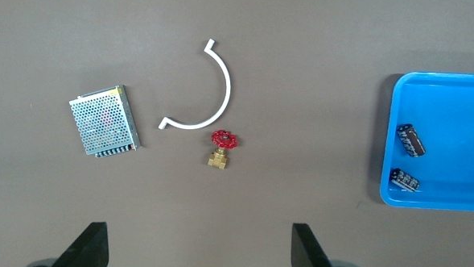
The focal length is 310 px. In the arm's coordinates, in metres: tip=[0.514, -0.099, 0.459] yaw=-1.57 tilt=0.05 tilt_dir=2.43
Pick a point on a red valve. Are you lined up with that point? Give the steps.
Red valve: pixel (223, 142)
Going straight down, the gripper lands at: (221, 124)
Error right in the picture ≈ 0.004 m
Error up in the picture ≈ -0.030 m
Picture right, in the arm's axes = (cos(yaw), sin(yaw)) = (cos(-1.57), sin(-1.57)) = (0.001, -1.000)
Picture up, in the arm's axes = (-sin(yaw), cos(yaw)) = (1.000, 0.001)
Move = error right × picture right + error up × picture up = 0.004 × (0.001, -1.000) + (-0.030) × (1.000, 0.001) = (-0.030, -0.004) m
New position = tip + move = (0.514, -0.099) + (-0.030, -0.004) = (0.484, -0.103) m
Distance to move = √((-0.030)² + (-0.004)²) = 0.030 m
Lined up (within 0.02 m)? 0.030 ≥ 0.02, so no
